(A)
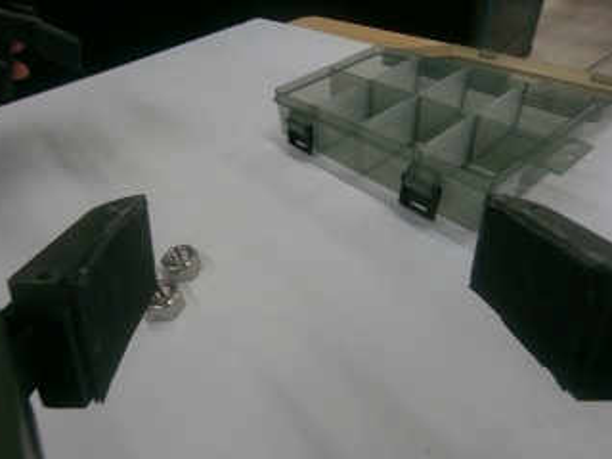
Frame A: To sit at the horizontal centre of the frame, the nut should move right.
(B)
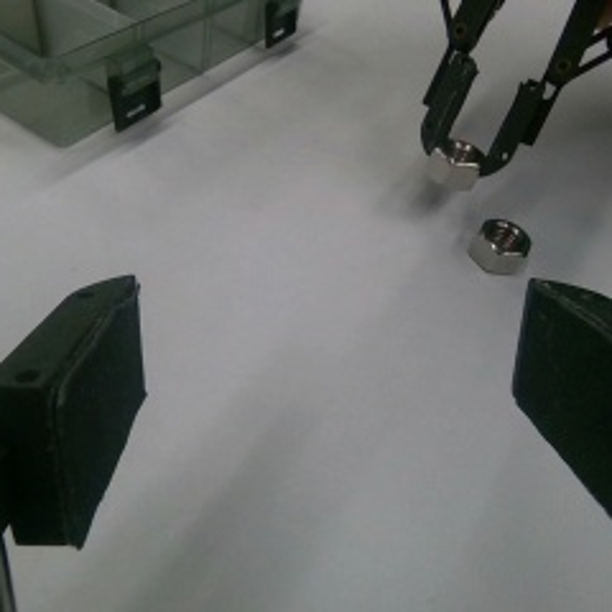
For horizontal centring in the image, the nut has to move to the left.
